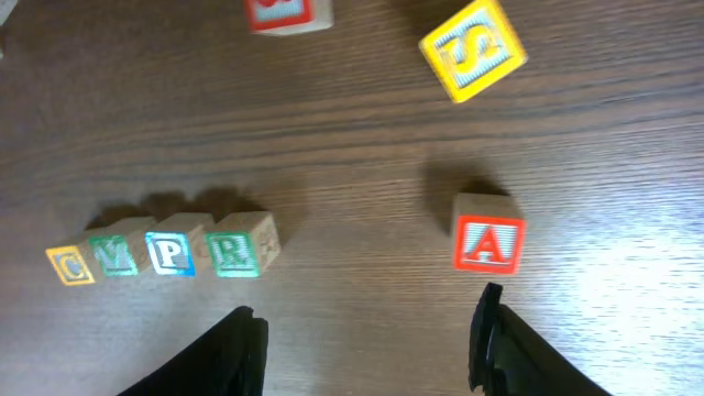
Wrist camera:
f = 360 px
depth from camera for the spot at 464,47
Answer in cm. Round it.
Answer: 14 cm.
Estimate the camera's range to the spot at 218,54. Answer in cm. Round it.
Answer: 20 cm.
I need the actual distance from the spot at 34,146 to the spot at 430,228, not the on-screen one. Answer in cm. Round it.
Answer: 28 cm.
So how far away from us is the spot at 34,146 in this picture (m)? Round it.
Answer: 0.25 m.
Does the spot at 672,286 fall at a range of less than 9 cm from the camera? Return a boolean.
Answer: False
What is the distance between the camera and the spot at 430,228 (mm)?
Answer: 207 mm.
